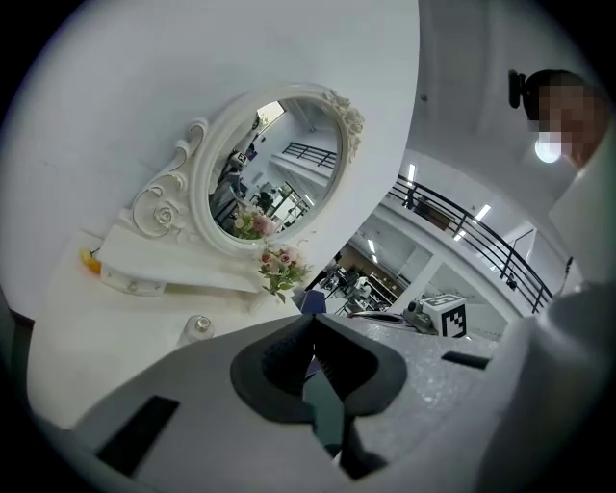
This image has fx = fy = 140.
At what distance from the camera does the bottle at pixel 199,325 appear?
It's roughly 0.237 metres from the lens.

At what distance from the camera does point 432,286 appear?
It's roughly 2.188 metres from the lens.

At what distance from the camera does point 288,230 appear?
It's roughly 0.653 metres from the lens.

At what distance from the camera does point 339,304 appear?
It's roughly 4.014 metres from the lens.

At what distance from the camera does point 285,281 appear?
It's roughly 0.499 metres from the lens.

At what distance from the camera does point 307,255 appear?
It's roughly 0.814 metres from the lens.

